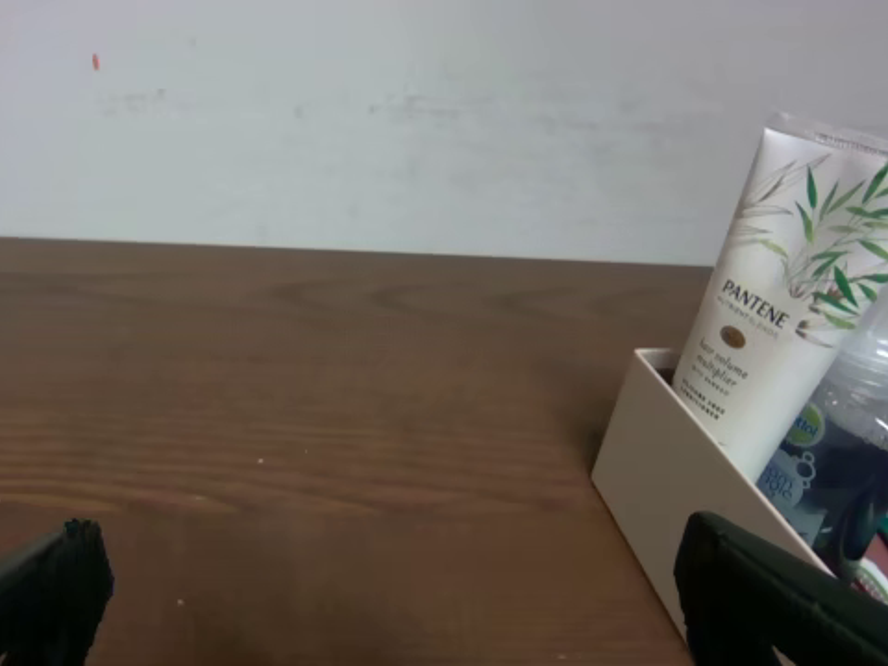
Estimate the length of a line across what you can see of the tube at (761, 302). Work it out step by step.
Physical size ≈ 12.8 cm
Opposite edges: (689, 408), (874, 138)
Size in the image = √((874 − 689)² + (408 − 138)²) = 327 px
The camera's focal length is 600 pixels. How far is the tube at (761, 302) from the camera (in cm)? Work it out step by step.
Distance = focal length × physical size / size in the image = 600 × 12.8 / 327 = 23.5 cm
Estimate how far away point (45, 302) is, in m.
0.482
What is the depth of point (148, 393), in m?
0.393
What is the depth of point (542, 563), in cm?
30.0
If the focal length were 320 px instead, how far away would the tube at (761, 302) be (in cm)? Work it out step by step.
Distance = focal length × physical size / size in the image = 320 × 12.8 / 327 = 12.5 cm
